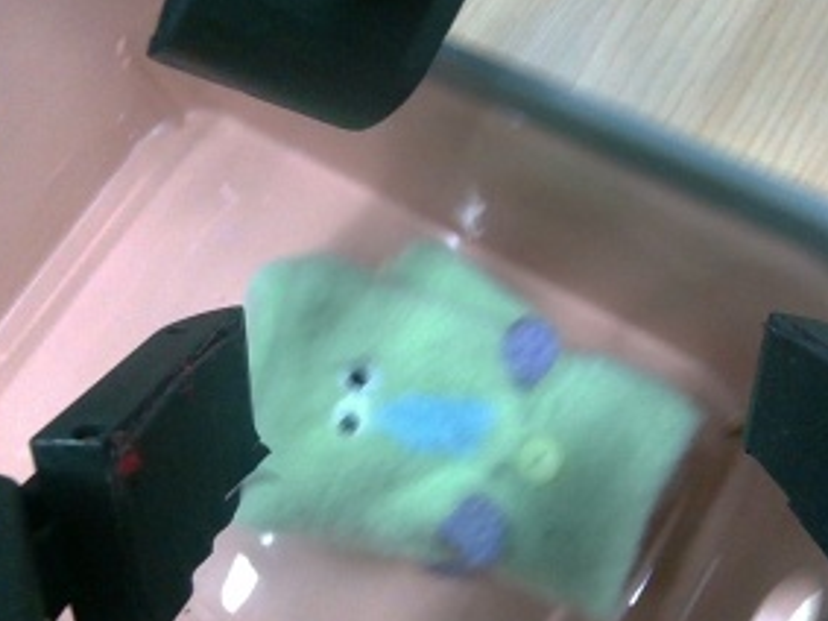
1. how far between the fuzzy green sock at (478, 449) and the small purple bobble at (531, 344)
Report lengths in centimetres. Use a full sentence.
distance from the fuzzy green sock at (478, 449) to the small purple bobble at (531, 344) is roughly 2.8 centimetres
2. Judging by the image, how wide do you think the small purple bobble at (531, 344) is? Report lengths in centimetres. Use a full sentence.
Width-wise, the small purple bobble at (531, 344) comes in at 1.5 centimetres.
